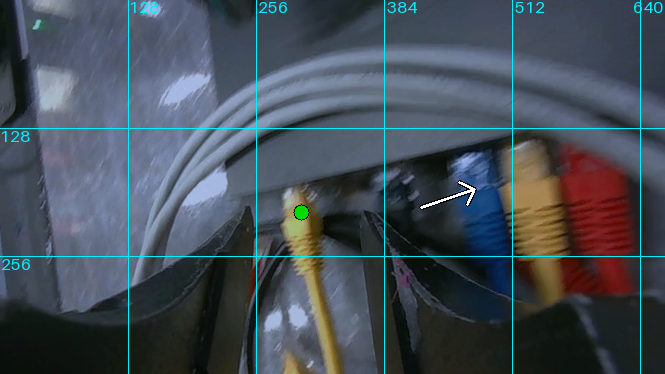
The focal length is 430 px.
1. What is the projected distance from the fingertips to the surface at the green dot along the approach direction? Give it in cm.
1.4
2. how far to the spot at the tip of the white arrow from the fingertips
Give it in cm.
5.6
